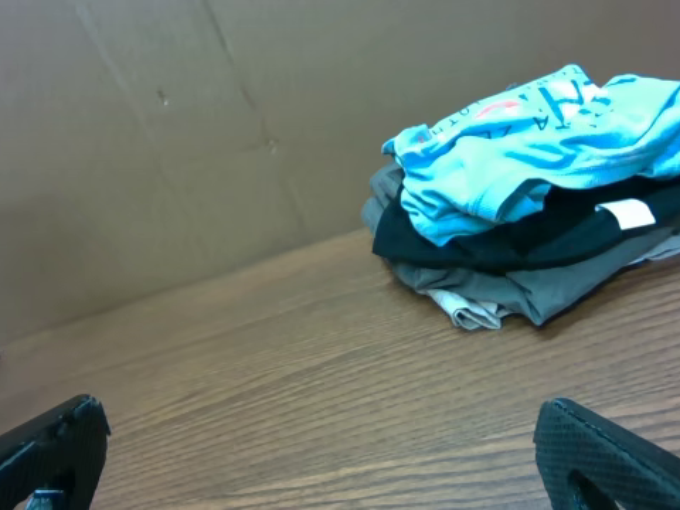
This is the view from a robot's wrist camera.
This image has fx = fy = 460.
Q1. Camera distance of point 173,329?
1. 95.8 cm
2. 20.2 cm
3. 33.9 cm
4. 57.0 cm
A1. 4

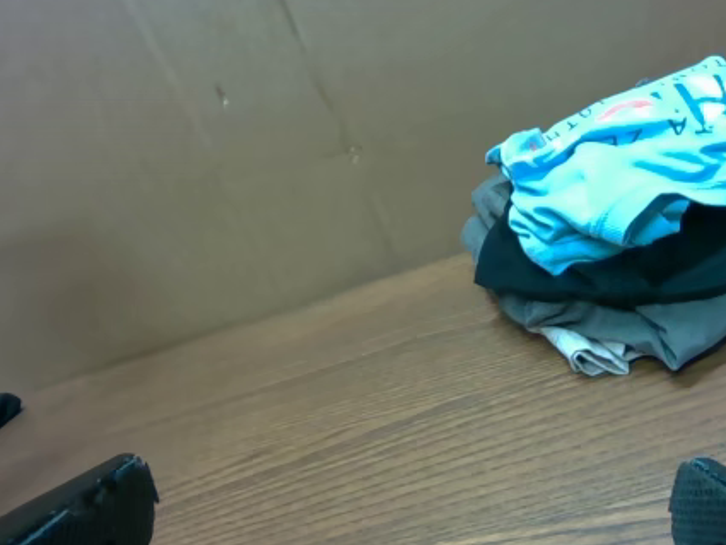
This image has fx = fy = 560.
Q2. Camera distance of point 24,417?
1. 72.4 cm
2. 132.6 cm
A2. 1

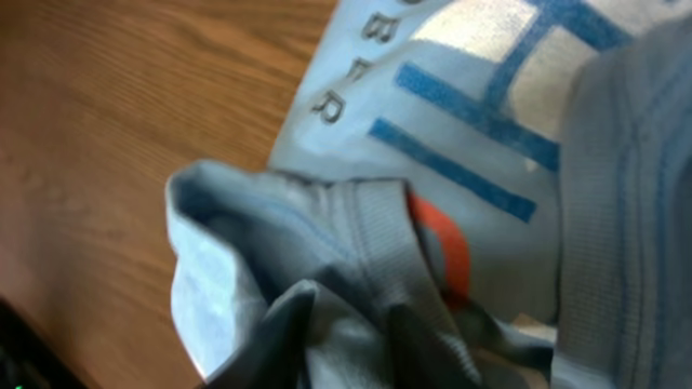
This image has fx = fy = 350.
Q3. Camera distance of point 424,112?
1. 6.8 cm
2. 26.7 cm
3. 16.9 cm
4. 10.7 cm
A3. 4

